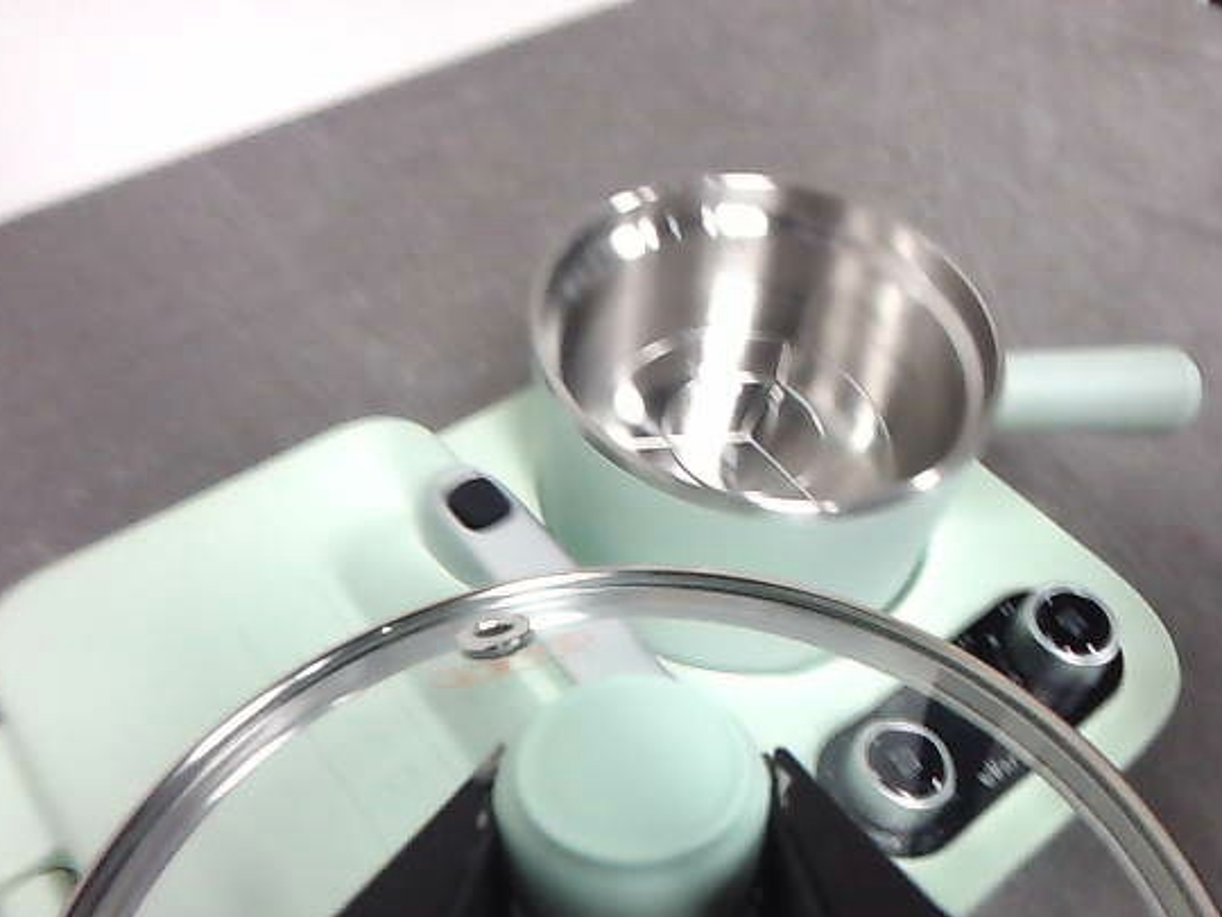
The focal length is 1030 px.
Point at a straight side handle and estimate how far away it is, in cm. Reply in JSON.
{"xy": [1091, 390], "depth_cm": 37.0}
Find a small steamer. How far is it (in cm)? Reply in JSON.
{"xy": [768, 376], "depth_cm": 40.6}
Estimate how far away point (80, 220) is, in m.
0.572
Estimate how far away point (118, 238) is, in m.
0.564
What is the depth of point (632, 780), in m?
0.107
